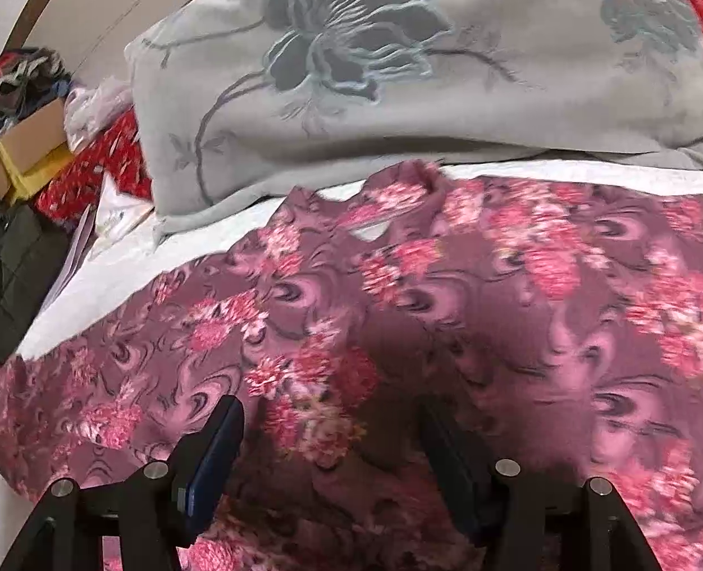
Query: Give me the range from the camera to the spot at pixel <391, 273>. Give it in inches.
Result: About 6.4 inches.
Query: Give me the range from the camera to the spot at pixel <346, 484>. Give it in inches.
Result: I'd estimate 4.0 inches.
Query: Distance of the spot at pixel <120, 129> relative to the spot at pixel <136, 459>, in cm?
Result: Somewhere around 60.2 centimeters.
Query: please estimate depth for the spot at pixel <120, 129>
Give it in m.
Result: Depth: 0.481 meters.
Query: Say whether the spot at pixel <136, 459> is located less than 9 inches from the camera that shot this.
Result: yes
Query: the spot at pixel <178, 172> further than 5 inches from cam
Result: yes
